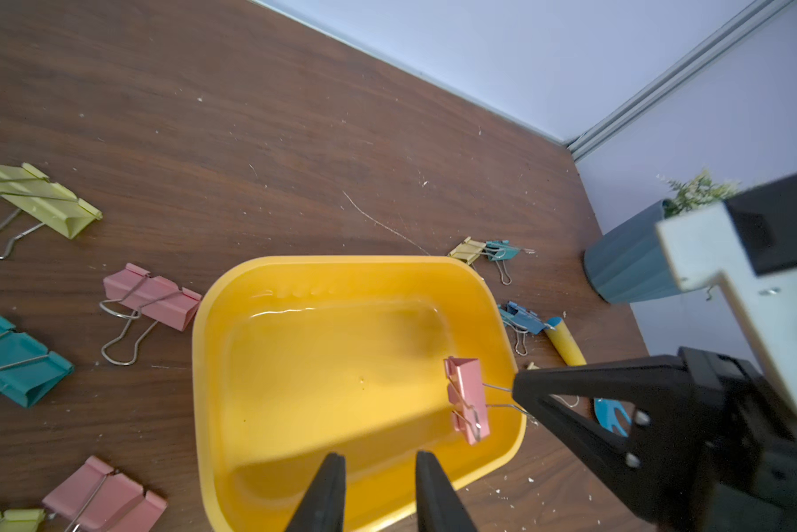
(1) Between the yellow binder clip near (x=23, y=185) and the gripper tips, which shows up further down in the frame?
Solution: the gripper tips
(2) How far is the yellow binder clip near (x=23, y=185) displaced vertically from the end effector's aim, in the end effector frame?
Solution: 56 millimeters up
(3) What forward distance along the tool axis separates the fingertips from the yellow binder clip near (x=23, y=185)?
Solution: roughly 138 millimeters
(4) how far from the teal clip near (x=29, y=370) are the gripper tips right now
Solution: roughly 209 millimeters
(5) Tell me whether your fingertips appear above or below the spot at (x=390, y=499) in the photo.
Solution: above
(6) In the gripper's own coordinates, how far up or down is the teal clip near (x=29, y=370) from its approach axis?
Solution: 26 millimeters down
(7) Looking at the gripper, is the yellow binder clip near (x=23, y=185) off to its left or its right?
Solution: left
